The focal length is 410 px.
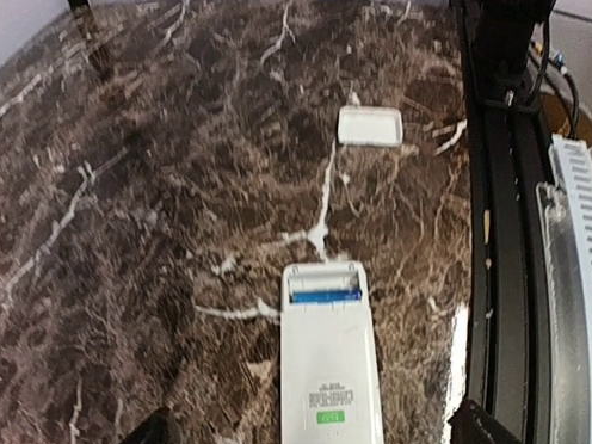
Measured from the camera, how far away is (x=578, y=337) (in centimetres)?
22.1

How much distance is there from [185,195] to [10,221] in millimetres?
185

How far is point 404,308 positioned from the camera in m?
0.254

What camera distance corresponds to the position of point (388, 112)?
360mm

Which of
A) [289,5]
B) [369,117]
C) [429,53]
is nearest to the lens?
[369,117]

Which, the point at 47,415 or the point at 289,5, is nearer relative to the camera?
the point at 47,415

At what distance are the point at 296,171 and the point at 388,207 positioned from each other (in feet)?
0.264

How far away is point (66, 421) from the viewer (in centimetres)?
22.0

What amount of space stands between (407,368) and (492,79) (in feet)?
1.009

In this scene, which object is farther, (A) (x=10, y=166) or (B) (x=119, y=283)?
(A) (x=10, y=166)

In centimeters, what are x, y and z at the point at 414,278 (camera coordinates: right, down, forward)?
(8.0, 3.8, 26.6)

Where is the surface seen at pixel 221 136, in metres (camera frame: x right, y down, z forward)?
(-0.068, -0.077, 0.364)

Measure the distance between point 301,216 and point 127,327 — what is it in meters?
0.149

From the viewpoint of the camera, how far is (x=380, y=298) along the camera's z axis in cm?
26.0

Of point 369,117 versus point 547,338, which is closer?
point 547,338

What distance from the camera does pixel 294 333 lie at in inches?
9.22

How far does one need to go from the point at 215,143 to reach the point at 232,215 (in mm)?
85

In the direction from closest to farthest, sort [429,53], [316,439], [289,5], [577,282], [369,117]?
[316,439]
[577,282]
[369,117]
[429,53]
[289,5]

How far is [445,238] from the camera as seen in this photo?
0.926ft

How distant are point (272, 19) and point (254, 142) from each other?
24.6 cm

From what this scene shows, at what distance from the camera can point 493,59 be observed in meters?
0.372

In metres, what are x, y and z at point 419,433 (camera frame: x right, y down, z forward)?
(0.070, 0.122, 0.207)

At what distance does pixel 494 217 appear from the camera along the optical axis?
0.289 m
